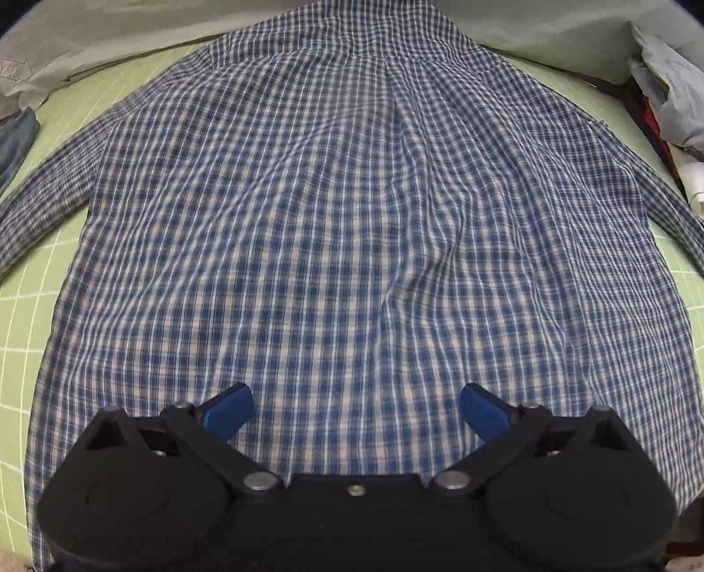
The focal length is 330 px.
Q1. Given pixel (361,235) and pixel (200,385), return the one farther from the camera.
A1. Pixel (361,235).

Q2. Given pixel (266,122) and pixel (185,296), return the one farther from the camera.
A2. Pixel (266,122).

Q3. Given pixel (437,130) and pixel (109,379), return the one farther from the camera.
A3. Pixel (437,130).

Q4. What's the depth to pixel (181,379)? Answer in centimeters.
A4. 15.4 cm.

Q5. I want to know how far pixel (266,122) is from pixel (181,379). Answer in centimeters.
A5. 19.9 cm.

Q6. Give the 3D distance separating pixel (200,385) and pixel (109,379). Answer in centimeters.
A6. 6.2 cm.

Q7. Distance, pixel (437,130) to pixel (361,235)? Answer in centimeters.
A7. 13.7 cm.

